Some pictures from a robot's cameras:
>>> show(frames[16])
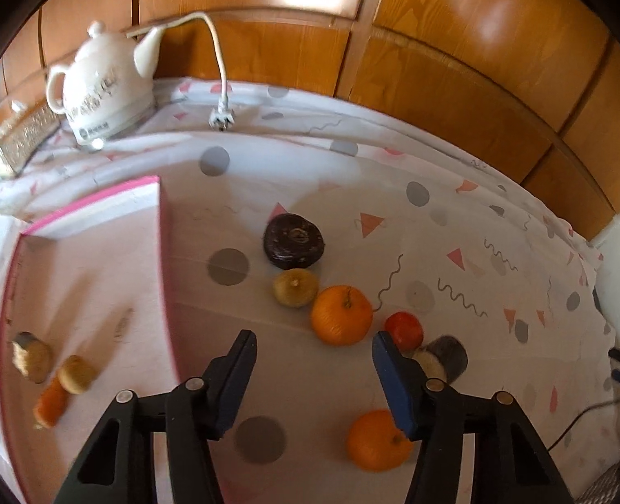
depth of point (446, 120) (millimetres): 317
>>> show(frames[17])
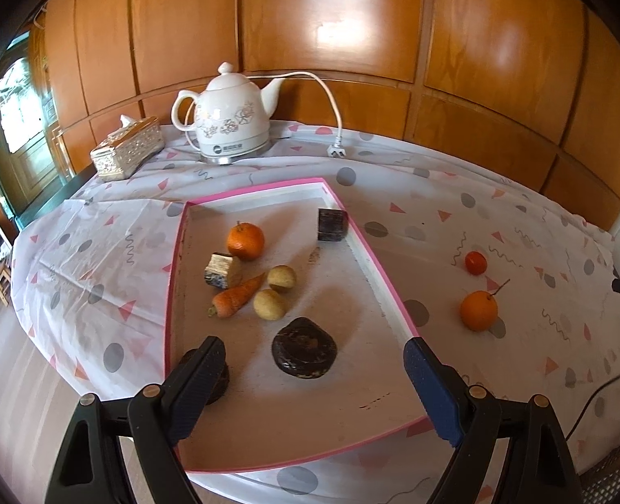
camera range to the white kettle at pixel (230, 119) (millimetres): 388
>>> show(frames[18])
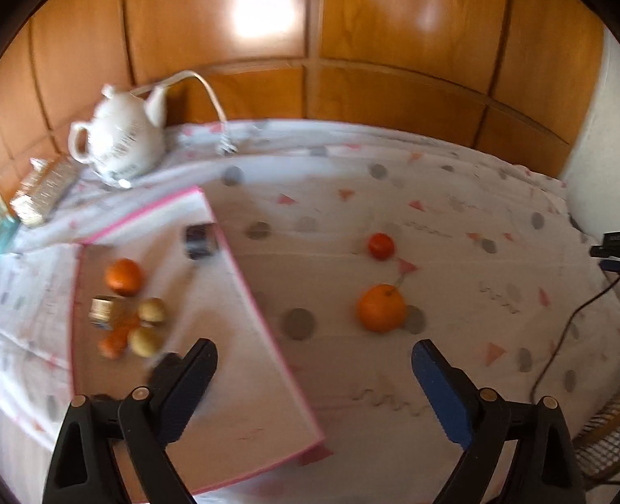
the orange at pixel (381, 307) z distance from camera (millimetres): 188
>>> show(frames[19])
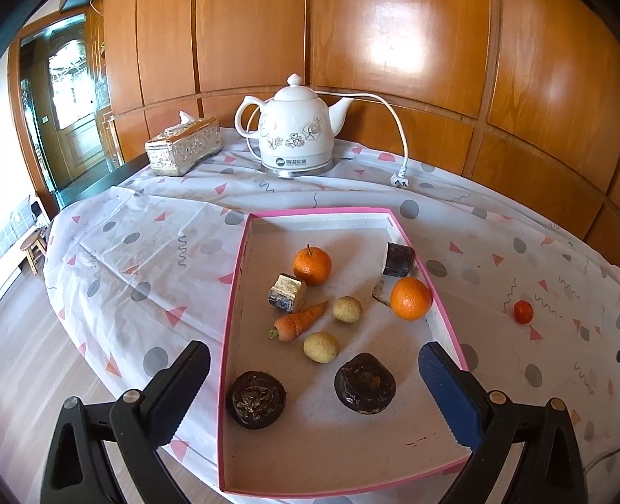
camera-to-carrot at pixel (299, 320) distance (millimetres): 207
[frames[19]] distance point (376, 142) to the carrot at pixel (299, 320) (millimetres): 457
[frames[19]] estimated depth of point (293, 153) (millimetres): 433
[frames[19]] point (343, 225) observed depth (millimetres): 333
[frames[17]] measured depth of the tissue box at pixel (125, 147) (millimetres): 419
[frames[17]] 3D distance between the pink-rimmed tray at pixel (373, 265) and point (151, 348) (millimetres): 222
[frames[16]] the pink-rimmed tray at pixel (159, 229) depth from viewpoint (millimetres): 148
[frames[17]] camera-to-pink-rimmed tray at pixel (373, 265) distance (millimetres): 228
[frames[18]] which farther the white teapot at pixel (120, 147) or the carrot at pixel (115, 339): white teapot
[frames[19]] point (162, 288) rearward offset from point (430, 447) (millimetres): 126
